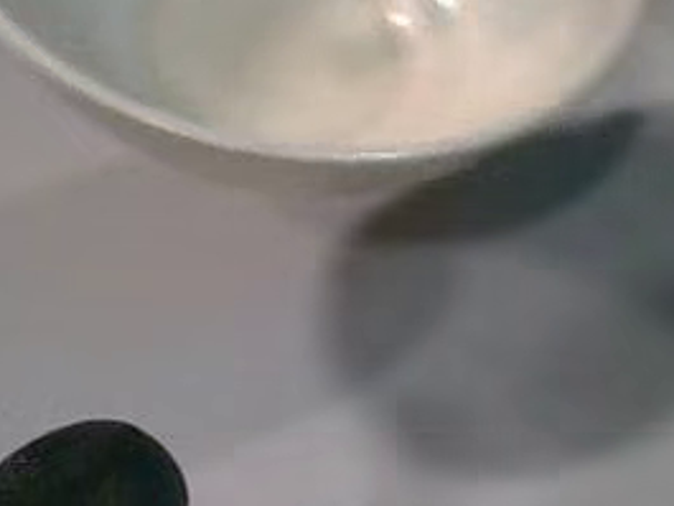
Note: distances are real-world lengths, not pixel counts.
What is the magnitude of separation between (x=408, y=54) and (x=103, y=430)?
8.78 inches

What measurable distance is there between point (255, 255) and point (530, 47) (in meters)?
0.123

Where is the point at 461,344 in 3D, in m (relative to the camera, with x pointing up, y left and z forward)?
(-0.029, -0.039, 0.319)

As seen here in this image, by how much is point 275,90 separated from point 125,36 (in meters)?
0.040

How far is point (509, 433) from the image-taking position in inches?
11.62

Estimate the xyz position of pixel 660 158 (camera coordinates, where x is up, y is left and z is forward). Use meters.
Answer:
(0.033, -0.115, 0.365)

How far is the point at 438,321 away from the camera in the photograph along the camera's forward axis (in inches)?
12.86

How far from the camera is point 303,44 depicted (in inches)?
11.57

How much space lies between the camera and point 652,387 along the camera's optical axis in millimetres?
301

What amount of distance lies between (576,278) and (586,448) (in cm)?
6.5

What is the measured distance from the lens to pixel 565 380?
30.6cm

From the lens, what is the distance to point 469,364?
0.314 meters

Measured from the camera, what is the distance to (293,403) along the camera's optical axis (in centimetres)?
31.1

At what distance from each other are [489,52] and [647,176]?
0.334ft

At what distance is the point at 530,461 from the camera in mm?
288

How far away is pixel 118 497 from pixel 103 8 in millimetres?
211

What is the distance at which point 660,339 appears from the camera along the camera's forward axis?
313mm

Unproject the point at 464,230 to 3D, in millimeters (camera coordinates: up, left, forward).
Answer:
(7, -44, 352)
